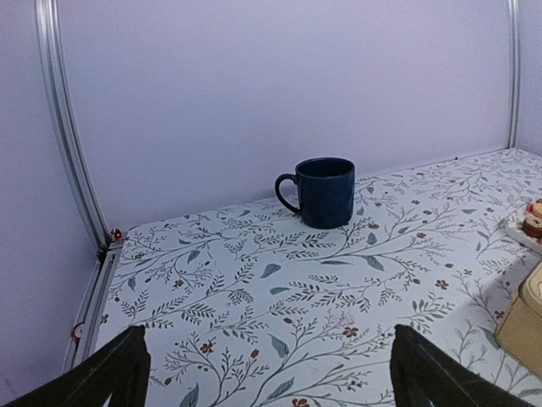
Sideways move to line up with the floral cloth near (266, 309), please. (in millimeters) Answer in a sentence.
It's 3 mm left.
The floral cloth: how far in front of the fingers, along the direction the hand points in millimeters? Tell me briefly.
150 mm from the fingertips.
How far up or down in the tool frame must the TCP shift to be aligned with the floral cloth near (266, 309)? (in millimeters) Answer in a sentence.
Move the gripper 143 mm down.
